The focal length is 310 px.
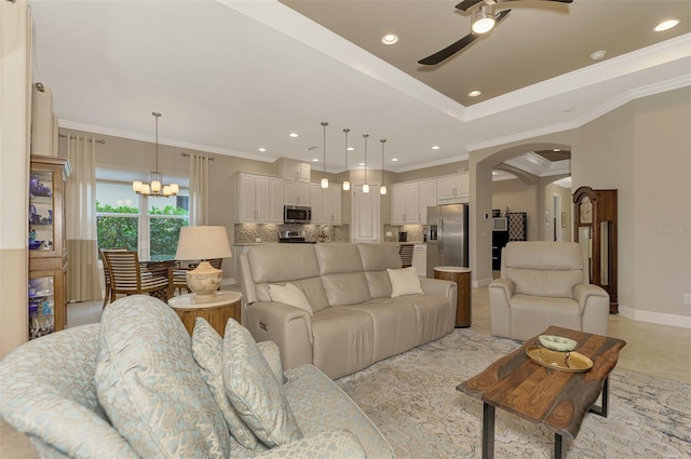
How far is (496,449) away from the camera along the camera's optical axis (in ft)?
5.43

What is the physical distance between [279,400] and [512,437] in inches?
58.1

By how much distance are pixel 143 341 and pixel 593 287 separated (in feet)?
12.1

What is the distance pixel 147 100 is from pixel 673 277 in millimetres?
6942

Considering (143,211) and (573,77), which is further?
(143,211)

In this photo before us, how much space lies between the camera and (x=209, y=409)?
0.93 metres

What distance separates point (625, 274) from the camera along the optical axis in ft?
13.8

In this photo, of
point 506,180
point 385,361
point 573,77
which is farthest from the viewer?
point 506,180

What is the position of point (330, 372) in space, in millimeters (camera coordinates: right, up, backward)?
(-109, -1065, -2342)

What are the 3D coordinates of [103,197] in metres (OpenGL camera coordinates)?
(-4.35, 0.58, -5.62)

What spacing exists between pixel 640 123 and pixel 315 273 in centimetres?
449

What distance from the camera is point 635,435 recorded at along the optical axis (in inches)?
69.3

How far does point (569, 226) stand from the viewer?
32.8ft

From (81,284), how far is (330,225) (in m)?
5.10

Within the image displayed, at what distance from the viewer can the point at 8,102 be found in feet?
6.73

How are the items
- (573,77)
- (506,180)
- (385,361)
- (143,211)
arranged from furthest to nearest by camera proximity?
(506,180), (143,211), (573,77), (385,361)

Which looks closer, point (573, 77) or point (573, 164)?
point (573, 77)

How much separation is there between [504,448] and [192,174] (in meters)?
6.16

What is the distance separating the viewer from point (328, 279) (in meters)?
3.10

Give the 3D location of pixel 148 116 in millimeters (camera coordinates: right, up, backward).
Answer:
(-2938, 1690, -4672)

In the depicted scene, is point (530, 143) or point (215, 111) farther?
point (530, 143)

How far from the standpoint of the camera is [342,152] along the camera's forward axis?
22.0 feet

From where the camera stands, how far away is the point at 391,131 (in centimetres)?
529
